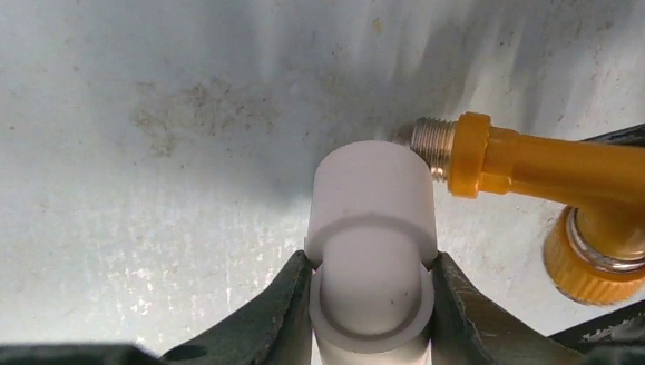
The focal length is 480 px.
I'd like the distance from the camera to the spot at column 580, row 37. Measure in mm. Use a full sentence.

From the lens, the spot at column 580, row 37 is about 169 mm away.

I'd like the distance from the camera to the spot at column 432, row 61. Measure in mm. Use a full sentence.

From the lens, the spot at column 432, row 61 is about 149 mm away.

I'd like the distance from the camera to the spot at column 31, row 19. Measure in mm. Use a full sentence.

From the lens, the spot at column 31, row 19 is about 107 mm away.

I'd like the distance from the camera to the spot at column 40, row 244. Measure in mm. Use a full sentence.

From the lens, the spot at column 40, row 244 is about 131 mm away.

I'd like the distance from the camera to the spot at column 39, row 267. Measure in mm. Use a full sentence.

From the lens, the spot at column 39, row 267 is about 135 mm away.

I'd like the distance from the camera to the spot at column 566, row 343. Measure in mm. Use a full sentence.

From the lens, the spot at column 566, row 343 is about 312 mm away.

